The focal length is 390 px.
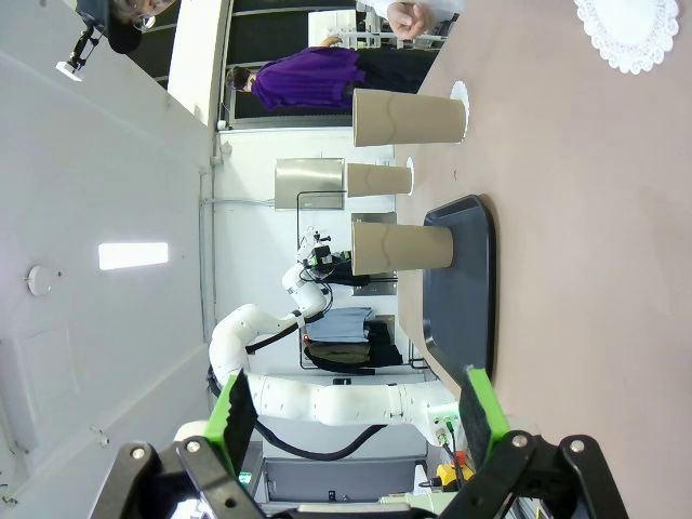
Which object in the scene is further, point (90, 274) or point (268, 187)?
point (268, 187)

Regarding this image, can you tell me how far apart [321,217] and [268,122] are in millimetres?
1270

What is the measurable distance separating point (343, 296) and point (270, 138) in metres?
1.958

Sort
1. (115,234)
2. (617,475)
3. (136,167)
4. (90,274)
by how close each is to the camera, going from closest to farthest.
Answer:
(617,475) < (90,274) < (115,234) < (136,167)

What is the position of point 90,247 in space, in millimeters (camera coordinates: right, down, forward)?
(-1660, -150, 2094)

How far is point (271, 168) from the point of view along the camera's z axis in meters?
4.220

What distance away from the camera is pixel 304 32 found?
13.355 feet

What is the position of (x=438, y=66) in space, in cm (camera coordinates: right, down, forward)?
(15.2, -36.5, 62.5)

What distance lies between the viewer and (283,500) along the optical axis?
4.489m

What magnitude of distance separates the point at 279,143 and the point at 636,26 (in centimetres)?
436.4

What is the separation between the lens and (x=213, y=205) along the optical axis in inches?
166.28

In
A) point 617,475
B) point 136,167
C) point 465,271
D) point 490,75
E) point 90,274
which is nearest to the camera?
point 617,475

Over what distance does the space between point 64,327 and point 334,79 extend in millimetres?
2145

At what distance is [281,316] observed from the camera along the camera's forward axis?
4319mm

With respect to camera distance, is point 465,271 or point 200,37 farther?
point 200,37

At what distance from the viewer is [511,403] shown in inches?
15.19

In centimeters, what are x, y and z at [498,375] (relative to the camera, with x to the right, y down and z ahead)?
(17.0, 12.2, 42.5)

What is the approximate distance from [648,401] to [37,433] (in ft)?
7.618

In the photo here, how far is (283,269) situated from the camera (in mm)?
4290

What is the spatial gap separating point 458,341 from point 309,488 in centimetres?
480.9

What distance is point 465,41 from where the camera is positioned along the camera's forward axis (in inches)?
18.94

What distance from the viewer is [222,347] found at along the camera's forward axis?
1.039 m
